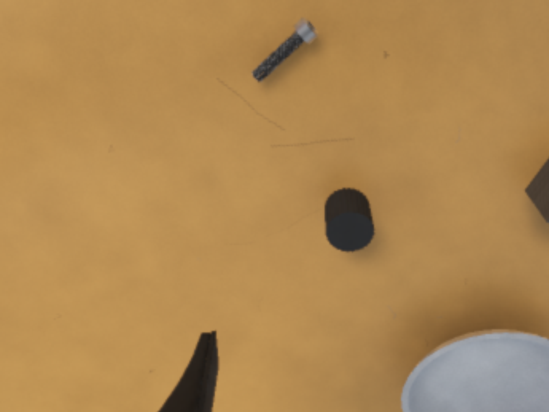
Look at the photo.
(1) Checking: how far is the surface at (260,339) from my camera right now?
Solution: About 9.8 in.
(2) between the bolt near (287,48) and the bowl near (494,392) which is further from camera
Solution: The bowl.
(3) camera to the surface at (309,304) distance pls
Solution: About 9.3 in.
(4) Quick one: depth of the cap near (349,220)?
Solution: About 7.5 in.
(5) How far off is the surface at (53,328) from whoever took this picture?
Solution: About 9.9 in.
